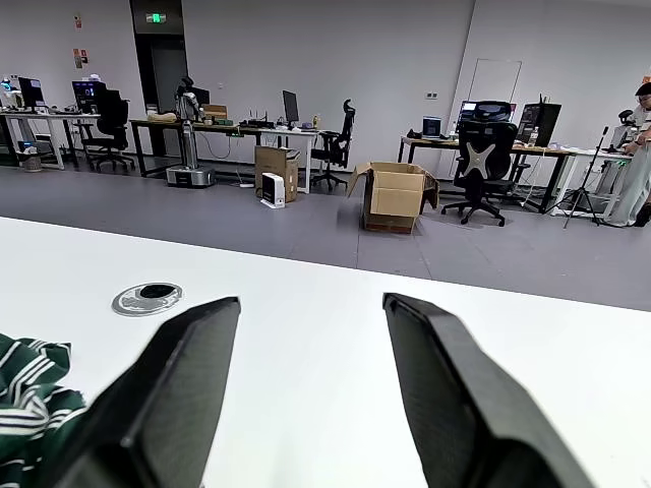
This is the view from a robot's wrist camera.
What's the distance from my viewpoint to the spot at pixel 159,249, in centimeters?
Its depth is about 36.3 cm.

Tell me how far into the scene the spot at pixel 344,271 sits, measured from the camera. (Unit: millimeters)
Roughly 344 mm from the viewpoint.

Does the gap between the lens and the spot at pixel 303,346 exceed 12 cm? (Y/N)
Y

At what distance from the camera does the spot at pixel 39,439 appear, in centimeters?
It's roughly 13.2 cm from the lens.

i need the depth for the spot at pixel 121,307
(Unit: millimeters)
Depth: 262 mm.

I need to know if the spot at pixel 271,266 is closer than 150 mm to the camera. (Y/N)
N

